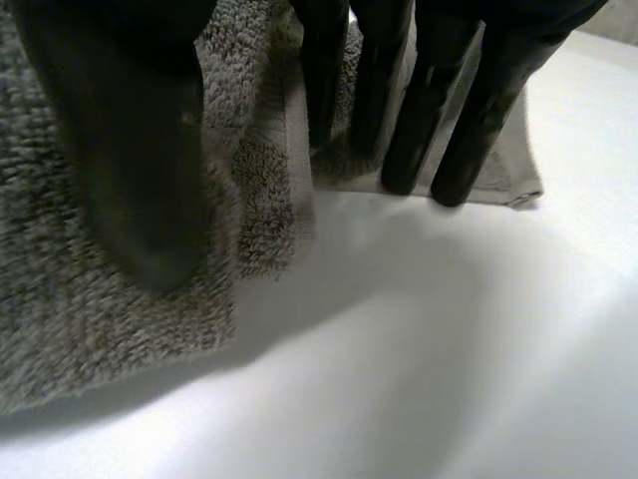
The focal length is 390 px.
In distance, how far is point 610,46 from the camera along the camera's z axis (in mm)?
528

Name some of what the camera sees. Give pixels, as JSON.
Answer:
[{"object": "towel", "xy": [101, 300]}]

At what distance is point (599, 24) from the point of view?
1.892 ft
